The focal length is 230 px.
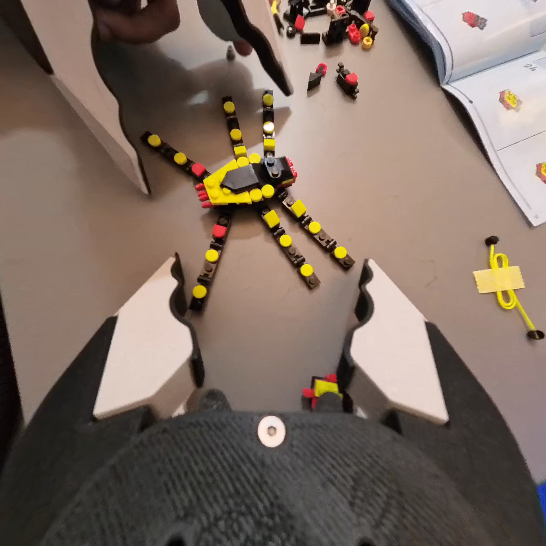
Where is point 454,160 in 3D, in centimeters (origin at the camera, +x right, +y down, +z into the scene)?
(14.1, -8.8, 17.8)

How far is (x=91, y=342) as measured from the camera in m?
0.075

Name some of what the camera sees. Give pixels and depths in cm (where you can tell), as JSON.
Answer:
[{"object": "open instruction booklet", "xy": [487, 59], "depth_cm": 18.7}, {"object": "taped yellow string", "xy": [499, 283]}]

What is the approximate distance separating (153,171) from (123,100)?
6.4 centimetres

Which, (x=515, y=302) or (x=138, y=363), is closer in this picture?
(x=138, y=363)

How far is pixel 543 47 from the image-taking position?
20.0 cm

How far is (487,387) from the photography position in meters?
0.148

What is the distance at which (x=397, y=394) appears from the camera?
61mm

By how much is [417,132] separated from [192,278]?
0.205 metres

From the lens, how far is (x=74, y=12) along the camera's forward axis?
101 mm

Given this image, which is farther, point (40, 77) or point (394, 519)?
point (40, 77)

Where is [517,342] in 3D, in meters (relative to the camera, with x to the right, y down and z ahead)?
(0.165, 0.047, 0.154)

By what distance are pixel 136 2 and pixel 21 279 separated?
7.64 inches

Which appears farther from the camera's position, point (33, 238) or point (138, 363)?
point (33, 238)

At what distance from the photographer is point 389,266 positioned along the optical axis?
160 millimetres

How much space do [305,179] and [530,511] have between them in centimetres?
17.2

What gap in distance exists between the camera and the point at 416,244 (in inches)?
6.46

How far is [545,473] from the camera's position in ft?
0.459
